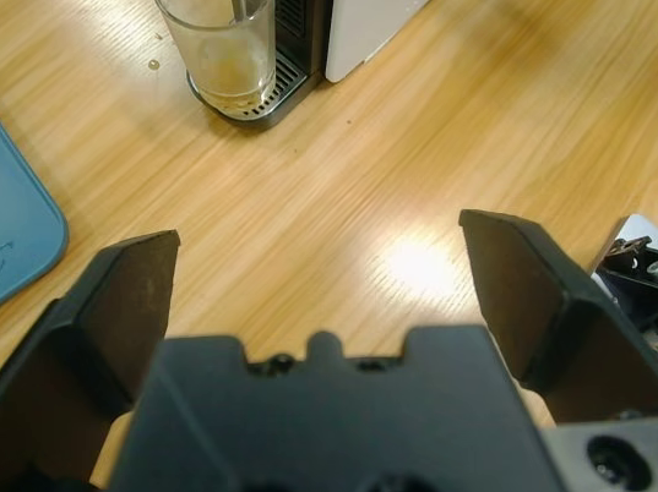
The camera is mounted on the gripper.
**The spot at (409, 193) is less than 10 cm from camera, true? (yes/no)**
No.

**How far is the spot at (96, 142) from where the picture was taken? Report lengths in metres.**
0.298 m.

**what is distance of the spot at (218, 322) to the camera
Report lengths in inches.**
10.7 in.

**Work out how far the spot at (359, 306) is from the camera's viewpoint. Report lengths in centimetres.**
28.7 cm.

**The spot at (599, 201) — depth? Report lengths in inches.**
13.2 in.

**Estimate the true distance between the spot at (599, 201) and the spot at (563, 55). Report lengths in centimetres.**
15.5 cm.

